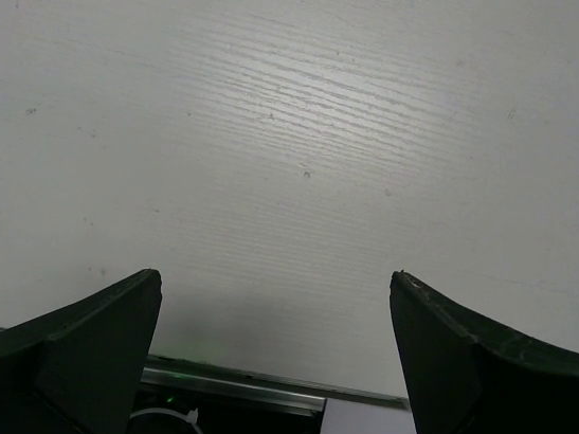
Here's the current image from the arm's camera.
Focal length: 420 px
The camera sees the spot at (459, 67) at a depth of 27.1 centimetres.
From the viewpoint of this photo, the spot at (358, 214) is 26.9 centimetres away.
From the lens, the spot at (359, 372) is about 27.4 centimetres away.
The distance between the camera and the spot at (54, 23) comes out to 24.9 centimetres.
